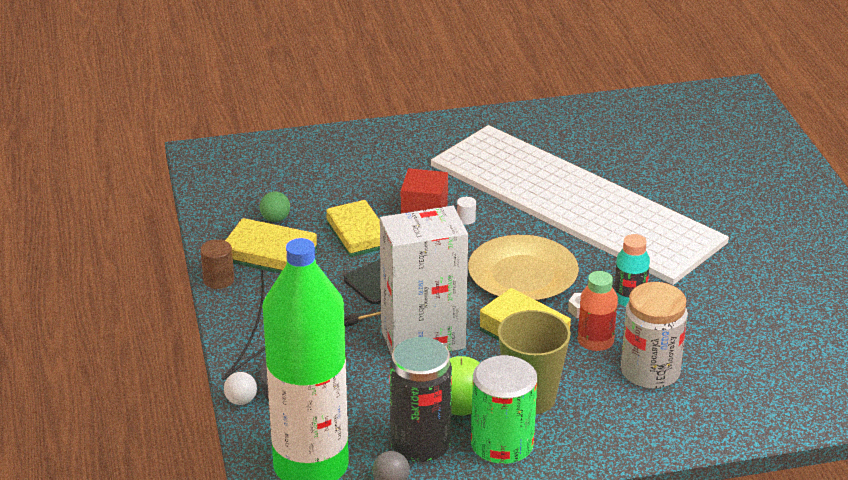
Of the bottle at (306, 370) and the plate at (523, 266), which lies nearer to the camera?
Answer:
The bottle
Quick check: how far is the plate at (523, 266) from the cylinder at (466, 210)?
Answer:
About 0.13 meters
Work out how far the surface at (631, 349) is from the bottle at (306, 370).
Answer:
About 0.44 meters
